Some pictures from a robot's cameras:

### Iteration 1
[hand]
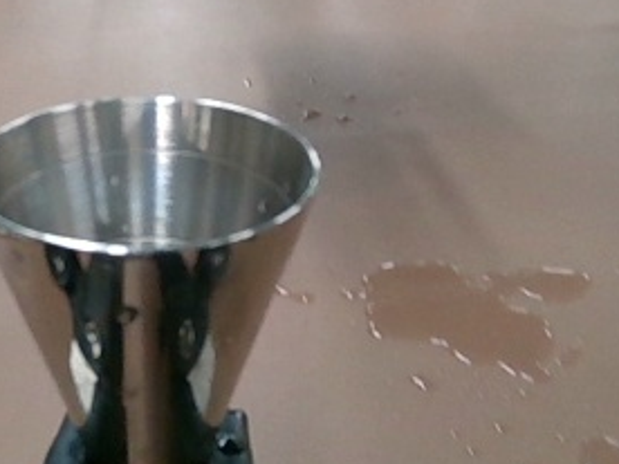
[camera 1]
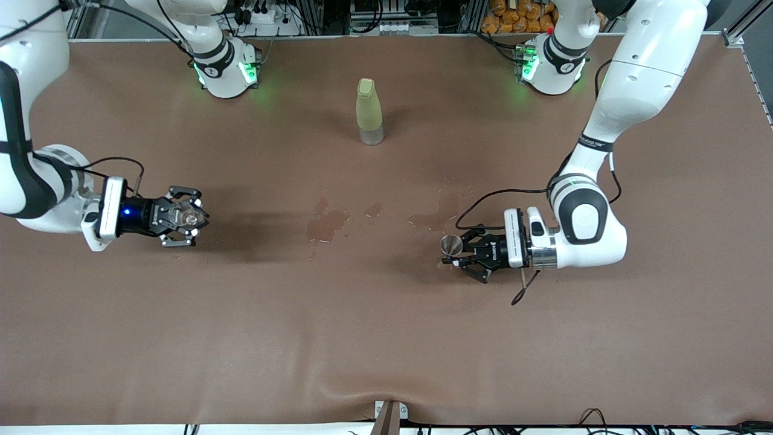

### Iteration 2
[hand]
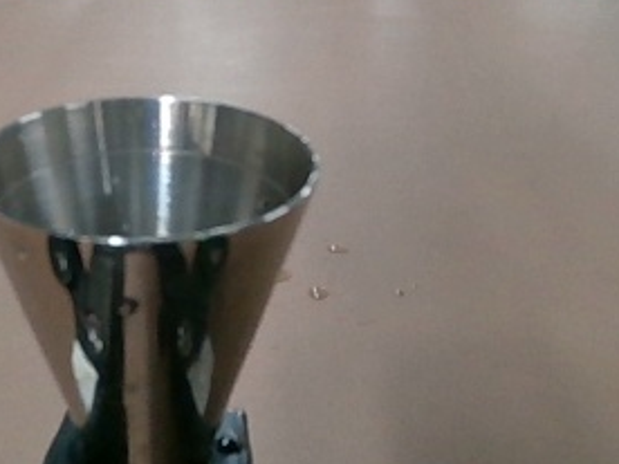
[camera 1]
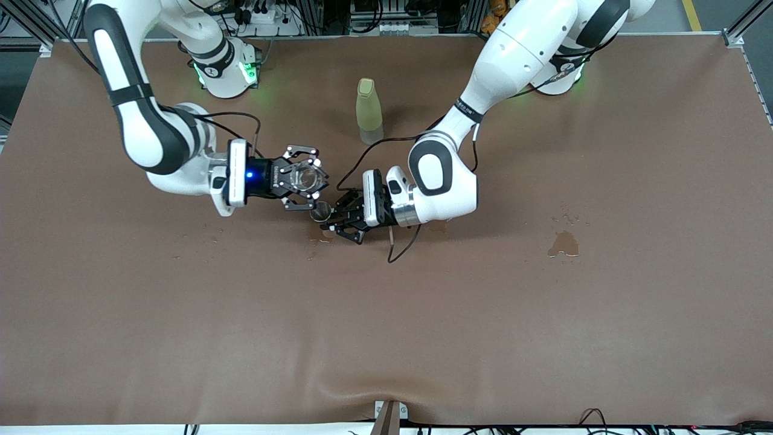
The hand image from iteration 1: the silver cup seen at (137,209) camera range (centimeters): 13.7
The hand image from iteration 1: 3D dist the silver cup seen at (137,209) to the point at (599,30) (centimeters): 90.1
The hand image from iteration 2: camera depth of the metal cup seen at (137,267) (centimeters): 10.1
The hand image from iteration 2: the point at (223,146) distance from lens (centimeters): 13.5
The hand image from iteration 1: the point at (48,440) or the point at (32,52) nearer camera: point at (48,440)
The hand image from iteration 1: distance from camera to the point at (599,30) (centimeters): 94.6
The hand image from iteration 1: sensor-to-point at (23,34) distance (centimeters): 106.3
